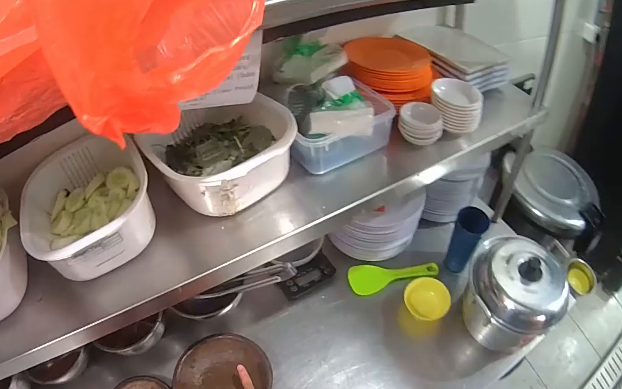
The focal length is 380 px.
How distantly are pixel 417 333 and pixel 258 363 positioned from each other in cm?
34.4

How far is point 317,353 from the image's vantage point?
733 millimetres

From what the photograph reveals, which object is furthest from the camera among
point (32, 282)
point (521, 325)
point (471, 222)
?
point (471, 222)

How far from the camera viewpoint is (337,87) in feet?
1.846

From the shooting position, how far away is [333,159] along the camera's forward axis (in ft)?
1.847

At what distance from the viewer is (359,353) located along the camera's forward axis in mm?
730

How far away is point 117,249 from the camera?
0.428 meters

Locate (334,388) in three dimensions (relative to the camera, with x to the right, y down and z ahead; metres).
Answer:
(0.059, 0.381, 0.680)

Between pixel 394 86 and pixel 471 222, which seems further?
pixel 471 222

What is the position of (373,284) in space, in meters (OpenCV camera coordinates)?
(0.145, 0.198, 0.827)

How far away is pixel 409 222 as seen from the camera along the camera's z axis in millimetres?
834

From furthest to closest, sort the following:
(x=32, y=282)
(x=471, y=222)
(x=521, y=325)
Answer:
(x=471, y=222), (x=521, y=325), (x=32, y=282)

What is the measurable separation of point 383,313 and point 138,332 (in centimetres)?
53.3

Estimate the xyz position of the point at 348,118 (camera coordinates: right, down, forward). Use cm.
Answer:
(5.7, -11.2, 55.2)

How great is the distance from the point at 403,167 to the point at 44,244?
576mm

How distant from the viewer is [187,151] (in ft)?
1.873

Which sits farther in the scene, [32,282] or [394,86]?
[394,86]

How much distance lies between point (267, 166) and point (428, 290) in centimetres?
47.9

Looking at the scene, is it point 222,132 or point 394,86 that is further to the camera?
point 394,86

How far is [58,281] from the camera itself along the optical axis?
0.445 meters

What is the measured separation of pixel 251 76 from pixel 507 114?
23.29 inches

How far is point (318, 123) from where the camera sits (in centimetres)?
55.8

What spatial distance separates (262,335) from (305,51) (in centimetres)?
57.4
